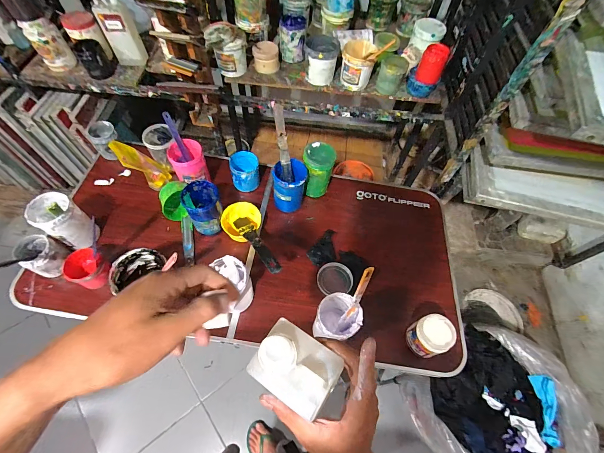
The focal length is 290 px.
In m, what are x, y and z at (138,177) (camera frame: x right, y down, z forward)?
(-0.543, -0.162, 0.954)

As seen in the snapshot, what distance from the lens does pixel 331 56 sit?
1005 millimetres

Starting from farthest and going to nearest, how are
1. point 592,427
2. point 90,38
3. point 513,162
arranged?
point 90,38
point 592,427
point 513,162

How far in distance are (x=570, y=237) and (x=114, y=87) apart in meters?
2.12

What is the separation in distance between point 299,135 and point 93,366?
5.615 ft

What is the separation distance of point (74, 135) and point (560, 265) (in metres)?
2.35

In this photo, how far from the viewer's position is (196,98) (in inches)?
40.69

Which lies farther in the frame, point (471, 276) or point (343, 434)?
point (471, 276)

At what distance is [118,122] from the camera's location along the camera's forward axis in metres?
1.41

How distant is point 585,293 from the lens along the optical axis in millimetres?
1322

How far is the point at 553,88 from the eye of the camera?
61.8cm

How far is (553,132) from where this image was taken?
2.213 feet

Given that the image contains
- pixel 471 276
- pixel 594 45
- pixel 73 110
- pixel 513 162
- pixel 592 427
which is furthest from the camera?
pixel 471 276

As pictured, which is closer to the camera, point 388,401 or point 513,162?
point 513,162

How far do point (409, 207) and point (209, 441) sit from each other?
1.22 m

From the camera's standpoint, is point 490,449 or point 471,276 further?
point 471,276

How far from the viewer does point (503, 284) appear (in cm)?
155.0

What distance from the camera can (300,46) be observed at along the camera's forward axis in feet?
3.57

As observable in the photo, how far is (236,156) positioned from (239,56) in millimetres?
403

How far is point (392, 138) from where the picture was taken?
1.77 m

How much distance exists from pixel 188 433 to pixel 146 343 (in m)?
1.29

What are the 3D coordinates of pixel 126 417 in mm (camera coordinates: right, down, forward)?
(-715, 779, 1173)

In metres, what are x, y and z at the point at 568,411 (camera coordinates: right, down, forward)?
(0.887, 0.615, 0.957)
